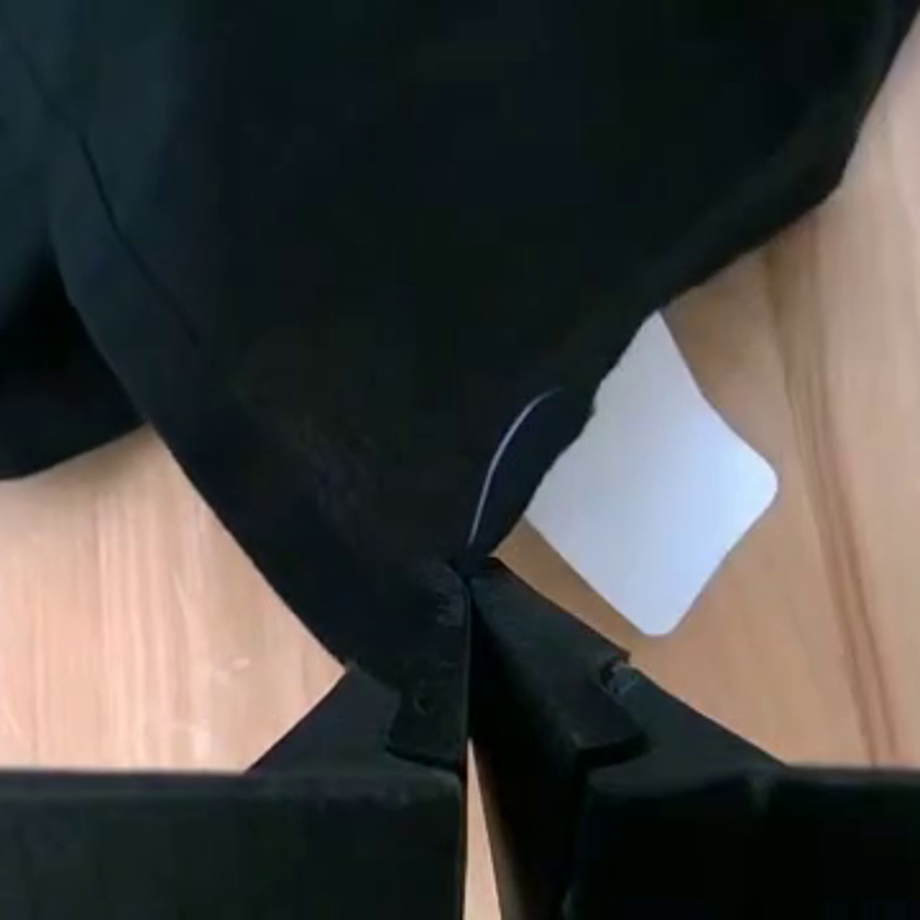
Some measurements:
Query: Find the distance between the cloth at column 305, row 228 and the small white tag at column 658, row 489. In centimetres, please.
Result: 8.8
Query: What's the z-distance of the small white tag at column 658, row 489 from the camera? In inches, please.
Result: 6.0
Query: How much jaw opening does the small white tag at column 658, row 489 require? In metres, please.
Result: 0.034
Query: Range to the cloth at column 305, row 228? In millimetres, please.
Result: 172
